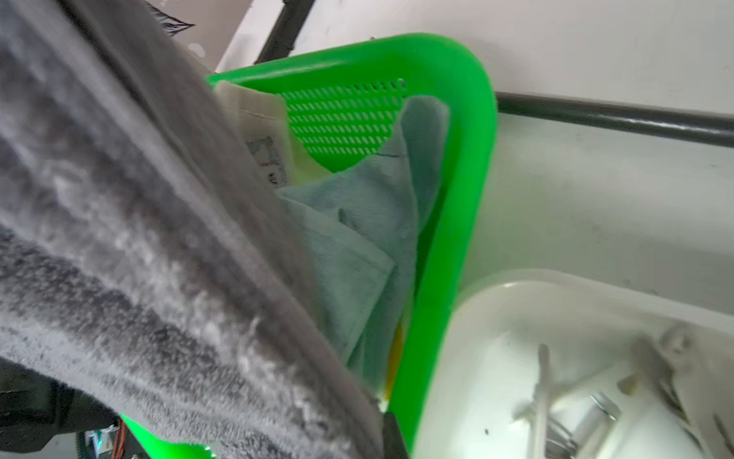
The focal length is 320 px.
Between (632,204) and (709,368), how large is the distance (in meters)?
0.086

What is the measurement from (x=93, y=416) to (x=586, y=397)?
482mm

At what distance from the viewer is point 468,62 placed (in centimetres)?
16.0

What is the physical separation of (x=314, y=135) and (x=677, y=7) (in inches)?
10.44

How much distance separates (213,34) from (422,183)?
1.976ft

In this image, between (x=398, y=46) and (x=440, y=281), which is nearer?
(x=440, y=281)

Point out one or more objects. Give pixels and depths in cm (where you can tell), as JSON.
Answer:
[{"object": "white tray", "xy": [478, 359], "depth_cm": 20.1}, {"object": "green basket", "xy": [464, 209], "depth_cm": 13.7}, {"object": "grey towel", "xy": [88, 238]}]

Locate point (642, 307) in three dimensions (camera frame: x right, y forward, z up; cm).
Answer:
(10.6, 12.1, -2.8)

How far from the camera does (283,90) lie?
0.878ft

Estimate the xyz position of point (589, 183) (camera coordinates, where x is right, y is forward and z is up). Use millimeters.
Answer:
(139, 200, 27)

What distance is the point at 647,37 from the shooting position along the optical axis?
21.0 centimetres

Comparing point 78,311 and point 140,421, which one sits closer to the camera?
point 78,311

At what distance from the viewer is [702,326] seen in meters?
0.111

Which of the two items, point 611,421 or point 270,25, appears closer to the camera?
point 611,421

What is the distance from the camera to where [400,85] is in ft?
0.673

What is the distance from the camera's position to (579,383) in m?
0.170

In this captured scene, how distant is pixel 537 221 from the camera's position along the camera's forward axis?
0.210m

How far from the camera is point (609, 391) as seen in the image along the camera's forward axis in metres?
0.160
